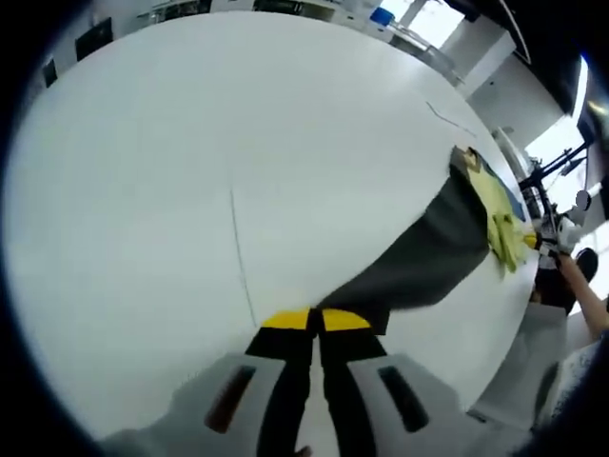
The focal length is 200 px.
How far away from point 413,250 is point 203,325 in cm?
19.6

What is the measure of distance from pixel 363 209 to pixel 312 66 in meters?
0.279

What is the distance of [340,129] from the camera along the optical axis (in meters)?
0.219

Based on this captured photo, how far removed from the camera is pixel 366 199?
0.630 ft

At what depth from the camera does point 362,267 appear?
0.541ft

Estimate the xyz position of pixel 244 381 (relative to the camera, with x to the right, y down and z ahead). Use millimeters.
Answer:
(-24, 56, 51)

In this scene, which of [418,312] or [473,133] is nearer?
[418,312]

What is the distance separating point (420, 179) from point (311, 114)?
0.162m

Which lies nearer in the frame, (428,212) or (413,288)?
(413,288)

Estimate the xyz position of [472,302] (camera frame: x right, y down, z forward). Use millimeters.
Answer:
(221, 109, 196)

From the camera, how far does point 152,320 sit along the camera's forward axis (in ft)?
0.324

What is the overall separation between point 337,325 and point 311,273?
61mm

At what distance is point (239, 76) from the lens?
210mm

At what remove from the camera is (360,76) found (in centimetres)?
30.8

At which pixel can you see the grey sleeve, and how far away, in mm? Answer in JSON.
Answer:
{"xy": [419, 261], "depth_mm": 173}

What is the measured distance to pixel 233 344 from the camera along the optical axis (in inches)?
4.48

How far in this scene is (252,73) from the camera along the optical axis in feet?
0.722

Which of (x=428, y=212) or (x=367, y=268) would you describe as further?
(x=428, y=212)
